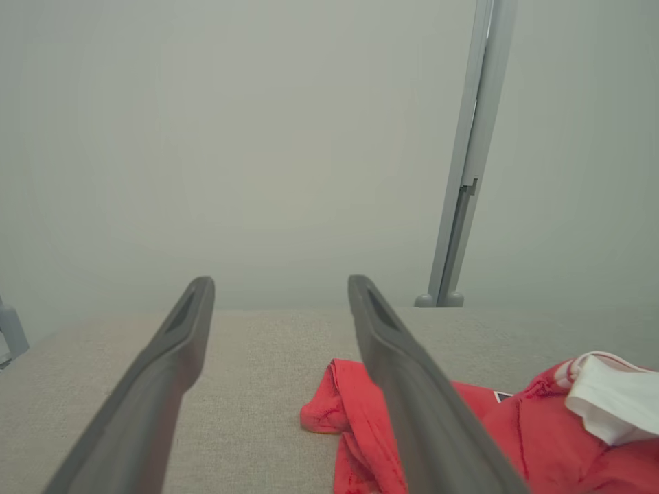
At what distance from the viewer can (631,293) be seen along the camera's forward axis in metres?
0.879

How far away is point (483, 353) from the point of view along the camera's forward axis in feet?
1.266

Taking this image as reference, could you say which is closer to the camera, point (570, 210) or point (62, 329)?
point (62, 329)

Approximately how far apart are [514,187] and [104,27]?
0.829 metres

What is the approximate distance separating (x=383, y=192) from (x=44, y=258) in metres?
0.718

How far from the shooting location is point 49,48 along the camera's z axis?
1.679ft

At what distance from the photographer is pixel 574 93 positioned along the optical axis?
70.1 centimetres

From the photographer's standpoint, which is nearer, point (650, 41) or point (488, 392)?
point (488, 392)

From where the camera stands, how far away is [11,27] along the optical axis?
1.602ft

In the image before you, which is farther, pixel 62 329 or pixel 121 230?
pixel 121 230

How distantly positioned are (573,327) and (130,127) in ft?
2.501

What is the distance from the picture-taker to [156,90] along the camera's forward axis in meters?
0.570

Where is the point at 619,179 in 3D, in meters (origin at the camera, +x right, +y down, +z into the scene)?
(0.611, -0.143, 0.772)

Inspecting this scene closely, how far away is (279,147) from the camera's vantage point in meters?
0.644

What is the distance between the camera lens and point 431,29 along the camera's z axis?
624mm

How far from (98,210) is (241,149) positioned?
0.311 metres

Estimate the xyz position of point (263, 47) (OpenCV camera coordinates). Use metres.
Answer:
(-0.115, -0.347, 0.584)
